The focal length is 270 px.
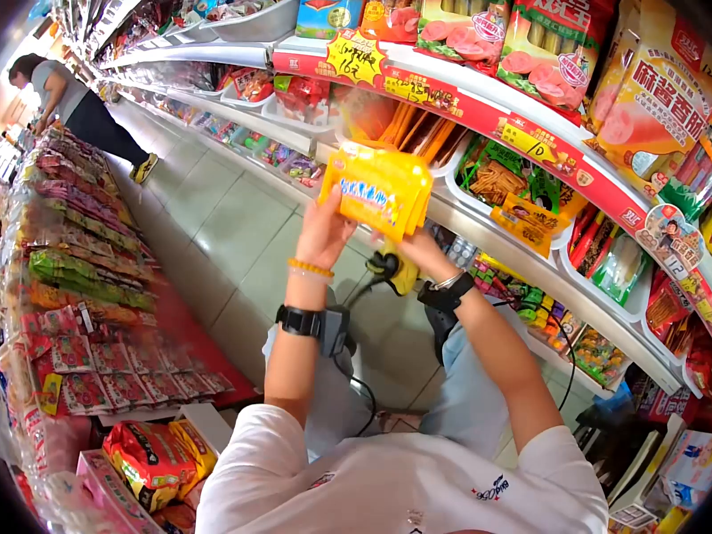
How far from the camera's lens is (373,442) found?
38.7cm

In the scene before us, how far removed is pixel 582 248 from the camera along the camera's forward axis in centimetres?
36.6

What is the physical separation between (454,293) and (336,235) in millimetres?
185

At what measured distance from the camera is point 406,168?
0.970 feet

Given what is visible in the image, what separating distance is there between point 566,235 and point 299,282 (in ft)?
1.411

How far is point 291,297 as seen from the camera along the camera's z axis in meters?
0.361

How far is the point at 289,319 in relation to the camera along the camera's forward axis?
35.7 centimetres

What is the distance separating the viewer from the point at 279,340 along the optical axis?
36.0cm

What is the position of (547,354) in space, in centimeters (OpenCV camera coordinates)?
(57.8, 27.1, 64.8)

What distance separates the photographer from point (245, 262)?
1.093 m

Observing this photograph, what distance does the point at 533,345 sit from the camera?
0.675 meters

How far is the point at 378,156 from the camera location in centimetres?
31.5

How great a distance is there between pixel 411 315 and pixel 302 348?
22.78 inches

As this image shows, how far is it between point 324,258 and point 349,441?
0.317 metres

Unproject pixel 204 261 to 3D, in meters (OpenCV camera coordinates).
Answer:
(-0.671, -0.021, 1.078)

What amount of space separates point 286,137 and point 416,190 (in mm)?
484

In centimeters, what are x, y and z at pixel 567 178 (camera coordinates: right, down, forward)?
(22.9, -9.5, 21.8)

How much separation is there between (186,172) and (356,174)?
4.510 ft
